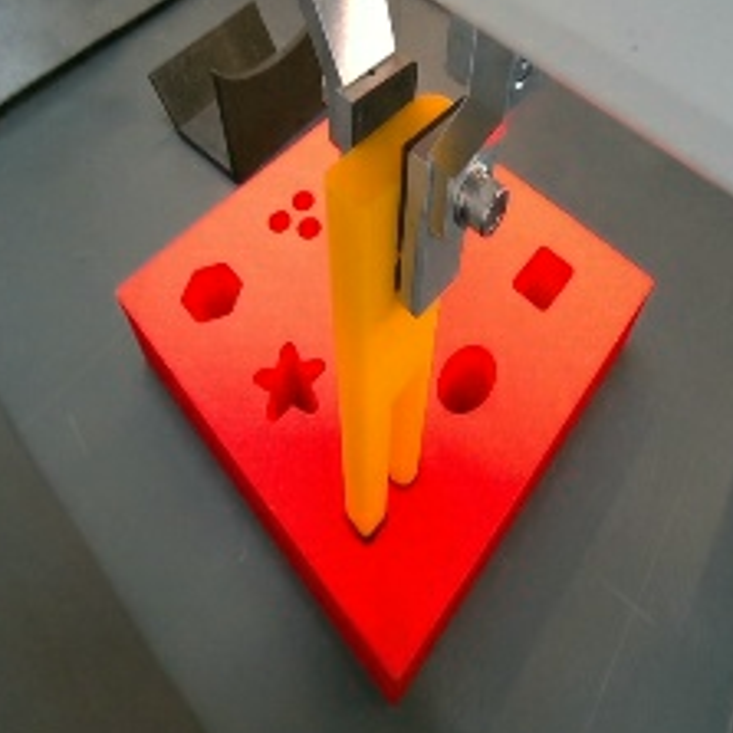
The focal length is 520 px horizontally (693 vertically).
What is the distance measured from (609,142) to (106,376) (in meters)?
0.421

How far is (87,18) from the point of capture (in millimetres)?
496

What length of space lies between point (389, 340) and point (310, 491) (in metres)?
0.110

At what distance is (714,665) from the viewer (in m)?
0.257

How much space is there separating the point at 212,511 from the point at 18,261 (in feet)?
0.761

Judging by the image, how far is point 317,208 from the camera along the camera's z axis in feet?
1.091

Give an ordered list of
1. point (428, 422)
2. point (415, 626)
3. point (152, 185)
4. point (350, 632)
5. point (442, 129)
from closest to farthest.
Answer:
point (442, 129)
point (415, 626)
point (350, 632)
point (428, 422)
point (152, 185)

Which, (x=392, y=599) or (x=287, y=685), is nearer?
(x=392, y=599)

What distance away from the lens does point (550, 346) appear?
28.3cm

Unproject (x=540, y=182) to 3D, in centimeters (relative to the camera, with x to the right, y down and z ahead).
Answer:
(14.1, -11.2, 41.6)

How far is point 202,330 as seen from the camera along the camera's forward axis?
0.290m

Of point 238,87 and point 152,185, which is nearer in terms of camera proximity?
point 238,87

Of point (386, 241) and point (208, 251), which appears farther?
point (208, 251)

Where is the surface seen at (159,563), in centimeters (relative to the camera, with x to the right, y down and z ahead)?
(-11.5, 8.2, 28.4)

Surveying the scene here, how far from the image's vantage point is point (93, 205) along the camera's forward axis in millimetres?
411

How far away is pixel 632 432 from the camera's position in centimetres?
31.5

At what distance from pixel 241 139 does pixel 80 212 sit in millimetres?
138

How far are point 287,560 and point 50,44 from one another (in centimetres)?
44.7

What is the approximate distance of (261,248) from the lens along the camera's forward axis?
318mm

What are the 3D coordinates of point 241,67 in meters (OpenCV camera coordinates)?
(-0.116, -0.209, 0.474)

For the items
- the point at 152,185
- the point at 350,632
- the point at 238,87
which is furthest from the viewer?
the point at 152,185

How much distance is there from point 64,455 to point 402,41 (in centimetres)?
41.2

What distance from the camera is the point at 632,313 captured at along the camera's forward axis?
0.961 ft
